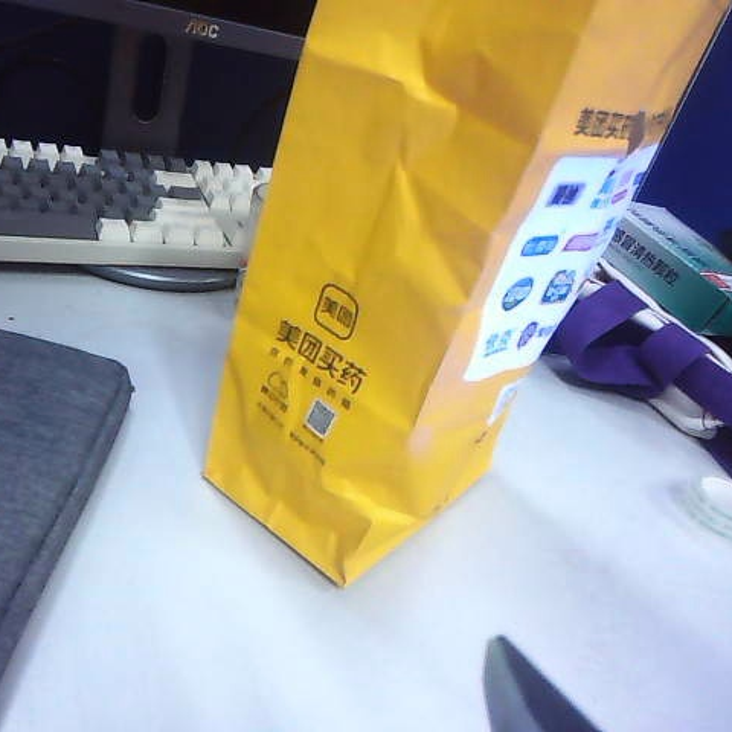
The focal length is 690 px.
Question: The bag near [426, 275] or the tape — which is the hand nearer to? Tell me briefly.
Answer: Should be the bag.

